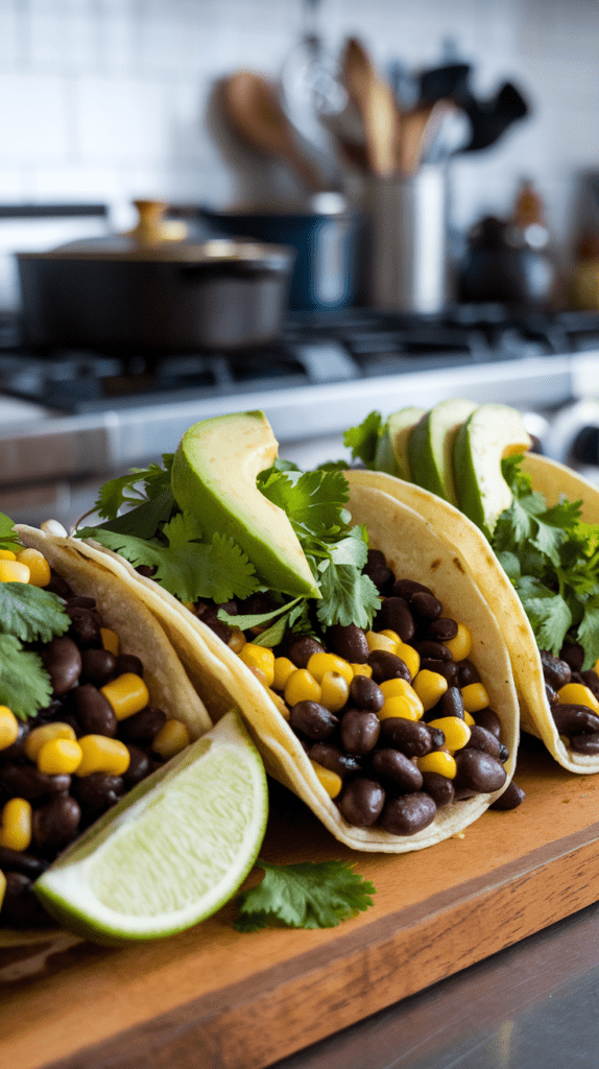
**Question:** If I'm looking through this camera, how far away is the green avocado wedge near 237,495?
1. 50.2 centimeters
2. 108.1 centimeters
**Answer:** 1.

**Question:** Not the length, the width: how wide is the green avocado wedge near 237,495?
1. 2.1 centimeters
2. 3.2 centimeters
**Answer:** 2.

**Question:** Okay, and how long is the cilantro sprig near 304,896?
1. 7.4 centimeters
2. 13.5 centimeters
3. 4.0 centimeters
**Answer:** 3.

**Question:** Distance from the cilantro sprig near 304,896 to the green avocado wedge near 237,495?
1. 6.4 centimeters
2. 12.7 centimeters
3. 25.0 centimeters
4. 3.2 centimeters
**Answer:** 2.

